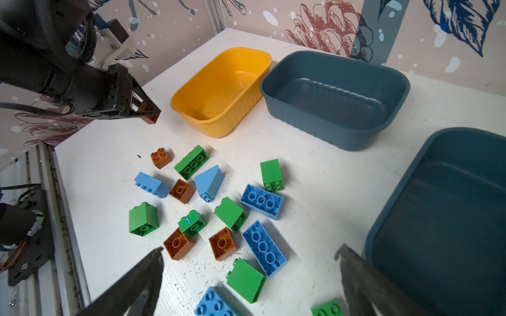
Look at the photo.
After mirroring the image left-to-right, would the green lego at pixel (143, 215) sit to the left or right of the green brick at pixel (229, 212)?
right

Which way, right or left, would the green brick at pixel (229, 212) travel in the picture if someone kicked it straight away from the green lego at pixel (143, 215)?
right

